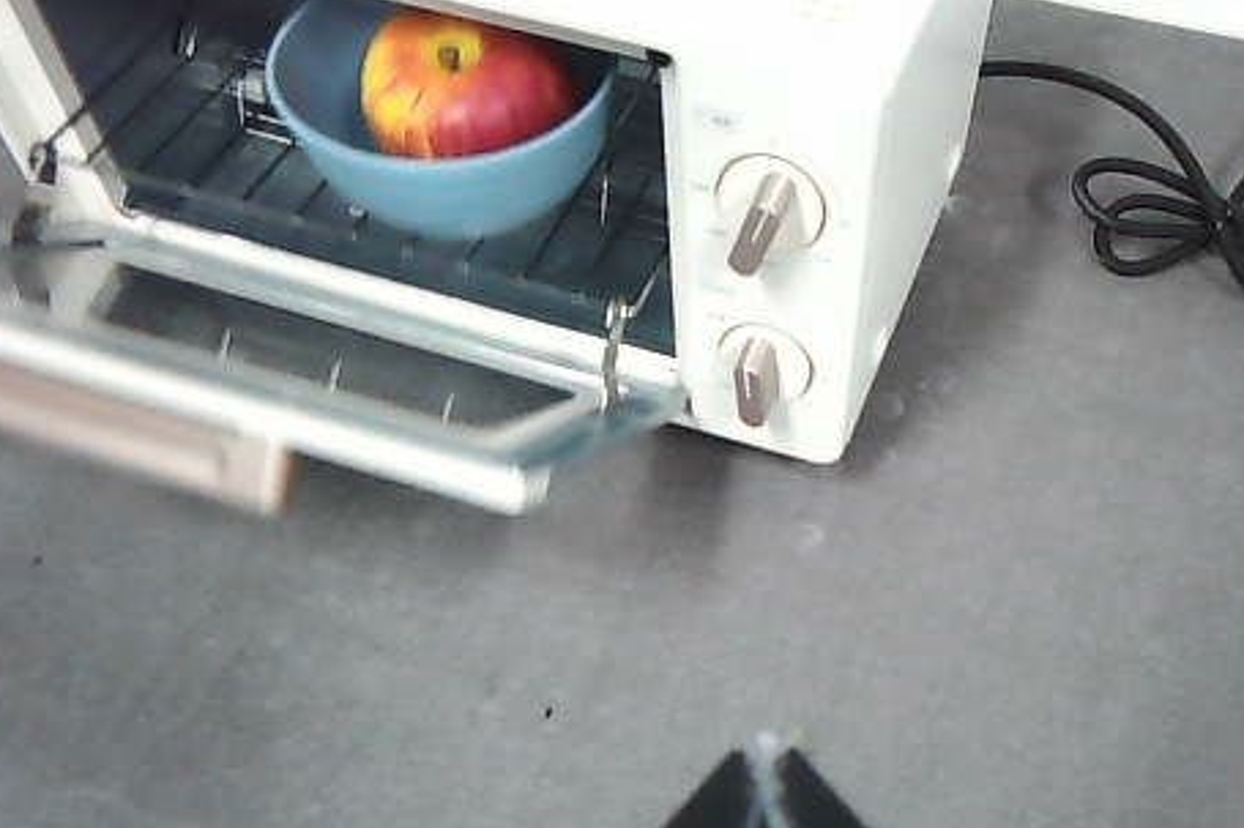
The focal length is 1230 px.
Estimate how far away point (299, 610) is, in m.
0.482
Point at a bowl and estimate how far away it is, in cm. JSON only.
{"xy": [463, 198], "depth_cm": 44.0}
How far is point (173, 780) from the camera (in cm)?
44.0
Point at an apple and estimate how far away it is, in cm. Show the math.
Position in the image: (452, 83)
Endpoints: (362, 83), (570, 83)
Size in pixels = 570 − 362 = 208 px
Physical size ≈ 7.2 cm
Depth = focal length × physical size / size in pixels = 1230 × 7.2 / 208 = 42.6 cm
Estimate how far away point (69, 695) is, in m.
0.458
